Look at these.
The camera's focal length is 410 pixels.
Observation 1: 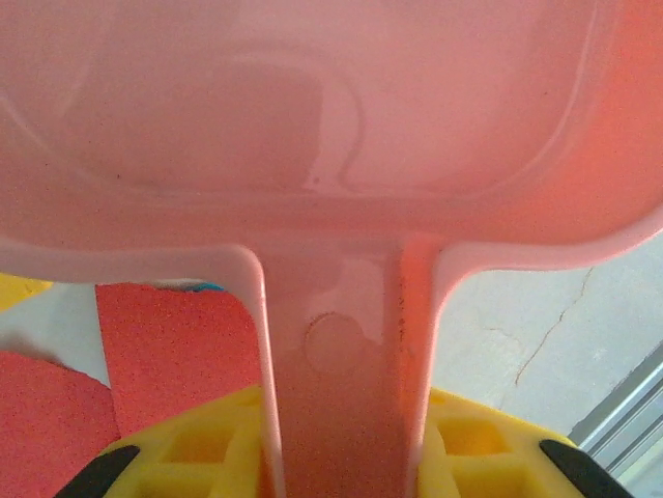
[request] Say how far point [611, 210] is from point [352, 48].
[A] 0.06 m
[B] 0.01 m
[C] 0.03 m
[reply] [A]
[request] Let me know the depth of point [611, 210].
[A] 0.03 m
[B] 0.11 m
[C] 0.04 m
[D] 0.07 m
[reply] [D]
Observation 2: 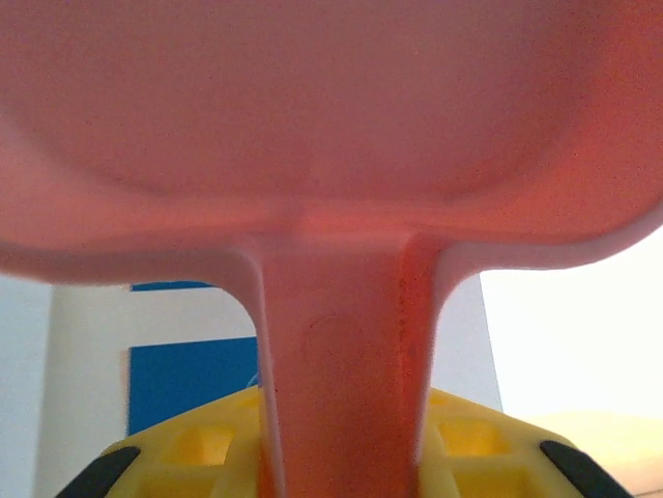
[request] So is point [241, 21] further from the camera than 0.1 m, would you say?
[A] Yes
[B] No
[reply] [B]
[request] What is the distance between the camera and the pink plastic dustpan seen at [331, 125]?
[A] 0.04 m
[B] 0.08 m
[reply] [B]
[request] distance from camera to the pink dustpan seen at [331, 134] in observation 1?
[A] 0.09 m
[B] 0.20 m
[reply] [A]
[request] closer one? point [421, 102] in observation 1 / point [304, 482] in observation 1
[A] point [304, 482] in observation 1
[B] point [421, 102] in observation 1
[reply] [A]
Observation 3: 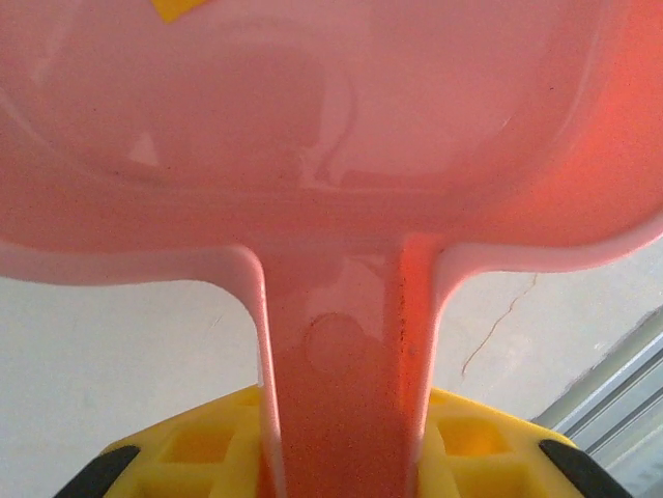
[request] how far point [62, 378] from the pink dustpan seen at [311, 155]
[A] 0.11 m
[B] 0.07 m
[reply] [A]
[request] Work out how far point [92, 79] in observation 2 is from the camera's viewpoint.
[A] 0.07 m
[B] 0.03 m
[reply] [A]
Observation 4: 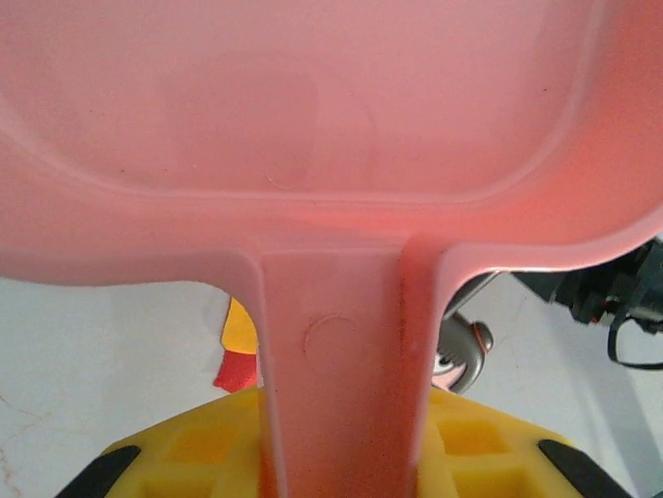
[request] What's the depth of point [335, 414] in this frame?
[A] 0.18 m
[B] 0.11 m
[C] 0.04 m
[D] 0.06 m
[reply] [D]
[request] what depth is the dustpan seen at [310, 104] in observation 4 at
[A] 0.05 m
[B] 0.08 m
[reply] [B]
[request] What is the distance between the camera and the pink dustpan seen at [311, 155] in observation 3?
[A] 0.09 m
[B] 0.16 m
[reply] [A]
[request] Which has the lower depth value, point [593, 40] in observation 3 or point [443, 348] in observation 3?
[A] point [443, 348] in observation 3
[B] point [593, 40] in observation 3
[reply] [B]
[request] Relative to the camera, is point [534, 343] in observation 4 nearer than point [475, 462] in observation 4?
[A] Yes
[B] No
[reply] [B]
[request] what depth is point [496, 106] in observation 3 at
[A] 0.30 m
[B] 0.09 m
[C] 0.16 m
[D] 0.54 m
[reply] [B]
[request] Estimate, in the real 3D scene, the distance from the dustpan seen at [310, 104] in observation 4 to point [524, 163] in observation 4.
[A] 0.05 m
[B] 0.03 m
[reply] [A]
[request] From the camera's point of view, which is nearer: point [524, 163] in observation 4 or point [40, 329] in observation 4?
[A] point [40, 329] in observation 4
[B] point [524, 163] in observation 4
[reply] [B]
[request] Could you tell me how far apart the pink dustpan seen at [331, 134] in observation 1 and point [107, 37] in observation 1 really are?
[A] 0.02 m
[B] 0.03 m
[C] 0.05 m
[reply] [C]
